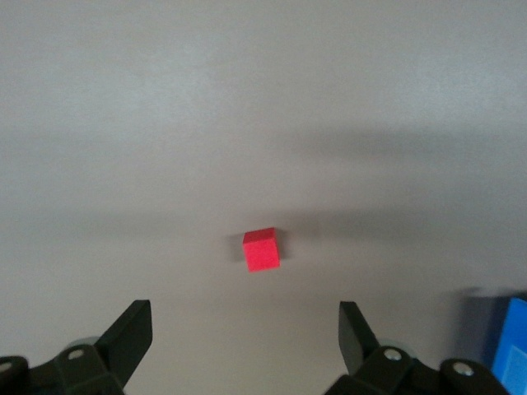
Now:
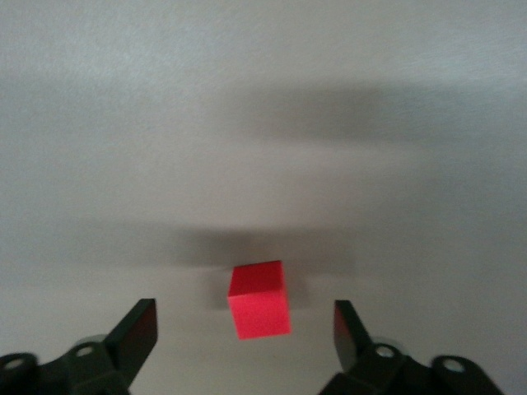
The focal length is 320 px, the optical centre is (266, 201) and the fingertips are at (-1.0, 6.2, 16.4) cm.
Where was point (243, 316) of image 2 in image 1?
[251, 256]
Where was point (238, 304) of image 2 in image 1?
[249, 248]
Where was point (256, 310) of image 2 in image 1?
[262, 253]
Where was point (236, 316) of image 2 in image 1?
[247, 256]
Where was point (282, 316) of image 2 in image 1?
[277, 256]
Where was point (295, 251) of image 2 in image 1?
[284, 222]
